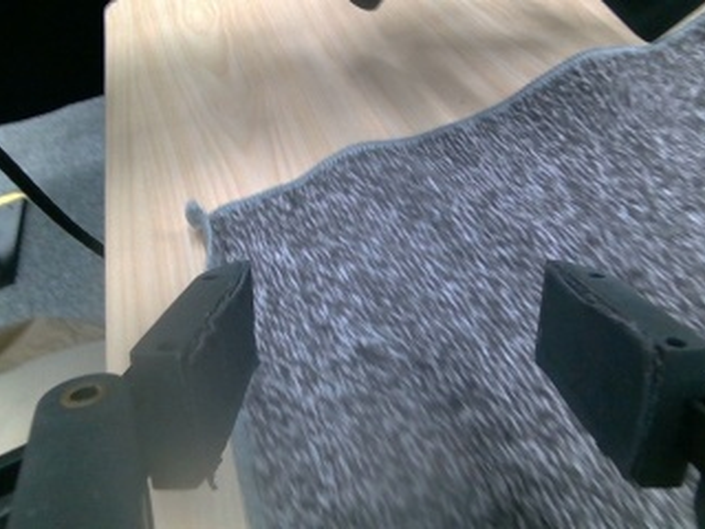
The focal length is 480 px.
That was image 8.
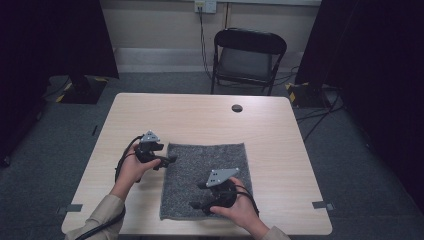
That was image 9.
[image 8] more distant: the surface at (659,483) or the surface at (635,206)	surface at (635,206)
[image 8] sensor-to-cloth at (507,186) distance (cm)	18.8
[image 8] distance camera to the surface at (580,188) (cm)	18.0
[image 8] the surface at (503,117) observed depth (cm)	21.3
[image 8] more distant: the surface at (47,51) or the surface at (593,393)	surface at (47,51)
